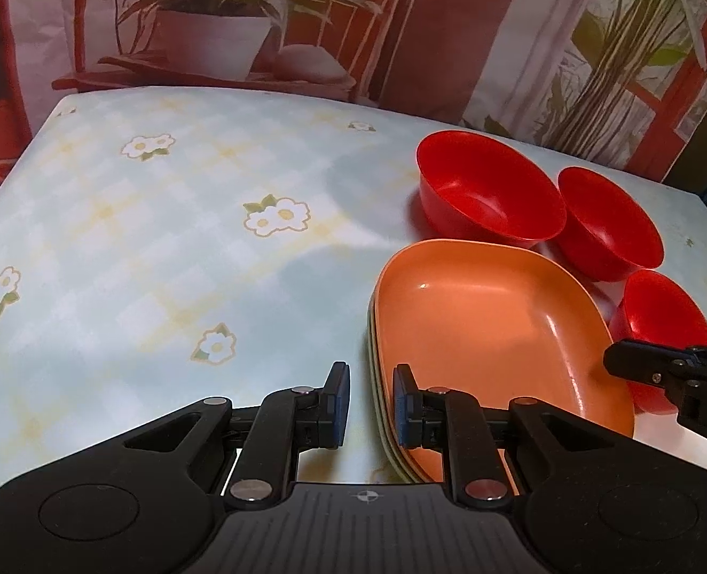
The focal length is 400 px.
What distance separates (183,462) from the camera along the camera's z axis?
6.6 centimetres

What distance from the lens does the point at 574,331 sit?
0.220 m

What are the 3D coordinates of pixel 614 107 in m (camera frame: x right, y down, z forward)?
(0.361, -0.249, 0.425)

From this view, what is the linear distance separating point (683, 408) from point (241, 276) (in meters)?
0.242

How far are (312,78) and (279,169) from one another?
0.212 meters

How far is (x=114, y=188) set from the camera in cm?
24.8

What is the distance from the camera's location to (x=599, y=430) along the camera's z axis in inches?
2.83

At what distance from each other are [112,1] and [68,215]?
0.312 meters

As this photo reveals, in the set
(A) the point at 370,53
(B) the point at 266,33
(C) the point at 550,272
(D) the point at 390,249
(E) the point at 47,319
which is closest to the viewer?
(E) the point at 47,319

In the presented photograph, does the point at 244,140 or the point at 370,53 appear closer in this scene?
the point at 244,140

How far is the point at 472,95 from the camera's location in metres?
0.449

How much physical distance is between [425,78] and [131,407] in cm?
45.8

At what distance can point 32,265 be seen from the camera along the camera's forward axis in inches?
7.75

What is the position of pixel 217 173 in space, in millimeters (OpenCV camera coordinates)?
(-101, -83, 276)

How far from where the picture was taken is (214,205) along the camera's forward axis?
10.08 inches

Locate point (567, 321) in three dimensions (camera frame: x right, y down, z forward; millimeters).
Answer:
(134, 22, 224)

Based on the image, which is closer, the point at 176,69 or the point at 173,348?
the point at 173,348

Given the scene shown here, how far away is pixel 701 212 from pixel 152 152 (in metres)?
0.768

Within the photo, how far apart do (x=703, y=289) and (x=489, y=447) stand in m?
0.462

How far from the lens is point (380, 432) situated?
0.185m

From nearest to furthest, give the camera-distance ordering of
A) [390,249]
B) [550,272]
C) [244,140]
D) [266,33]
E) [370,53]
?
[550,272] → [390,249] → [244,140] → [266,33] → [370,53]

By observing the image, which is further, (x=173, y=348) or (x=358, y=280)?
(x=358, y=280)

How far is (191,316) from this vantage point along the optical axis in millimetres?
206
